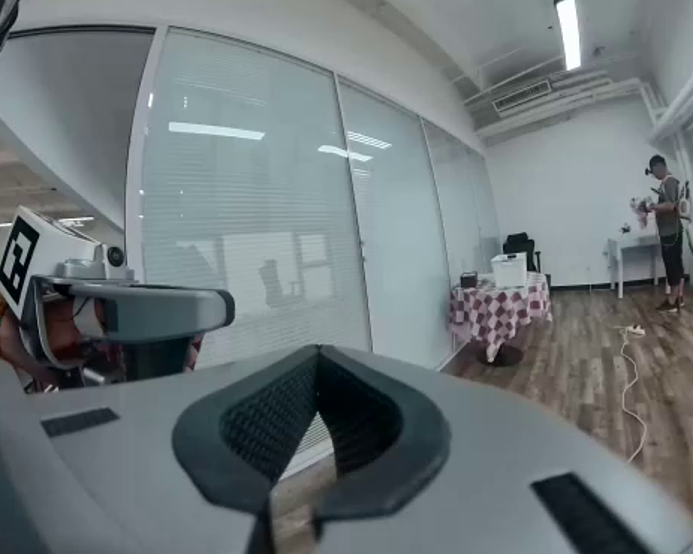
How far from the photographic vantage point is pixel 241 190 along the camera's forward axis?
909 mm

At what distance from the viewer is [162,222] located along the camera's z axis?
70.7 cm

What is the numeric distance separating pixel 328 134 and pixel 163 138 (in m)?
0.91

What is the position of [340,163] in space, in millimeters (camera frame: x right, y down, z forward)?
(-29, -685, 1264)

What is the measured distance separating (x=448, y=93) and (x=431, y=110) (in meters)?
0.98

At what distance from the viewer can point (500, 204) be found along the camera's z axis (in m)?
3.49

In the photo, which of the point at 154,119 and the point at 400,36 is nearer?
the point at 154,119

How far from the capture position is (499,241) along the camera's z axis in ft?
11.30

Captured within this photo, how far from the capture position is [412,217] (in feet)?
5.68

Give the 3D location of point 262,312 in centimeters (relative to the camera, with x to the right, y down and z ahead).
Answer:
(-37.9, 16.8, 99.9)

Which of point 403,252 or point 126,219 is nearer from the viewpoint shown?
point 126,219

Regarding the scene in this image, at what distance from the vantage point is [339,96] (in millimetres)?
1236

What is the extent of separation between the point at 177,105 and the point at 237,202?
1.817 feet

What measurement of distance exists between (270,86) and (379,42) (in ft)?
5.38

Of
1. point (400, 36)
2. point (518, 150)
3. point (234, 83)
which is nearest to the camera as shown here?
point (234, 83)

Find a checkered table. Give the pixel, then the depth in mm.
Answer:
(500, 303), 1561 mm

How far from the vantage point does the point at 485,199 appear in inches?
121.78

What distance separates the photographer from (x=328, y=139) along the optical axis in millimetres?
1204
